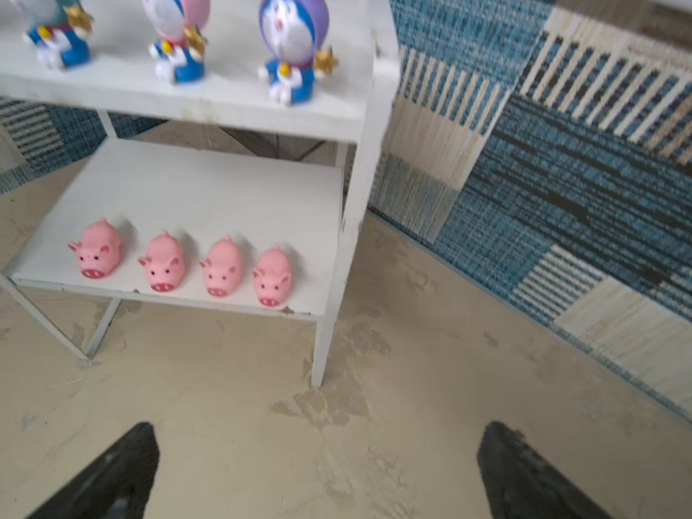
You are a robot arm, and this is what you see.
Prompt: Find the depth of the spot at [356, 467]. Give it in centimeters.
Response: 37.1

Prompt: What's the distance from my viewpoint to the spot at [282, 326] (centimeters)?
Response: 45.2

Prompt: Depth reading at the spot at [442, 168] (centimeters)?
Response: 51.4

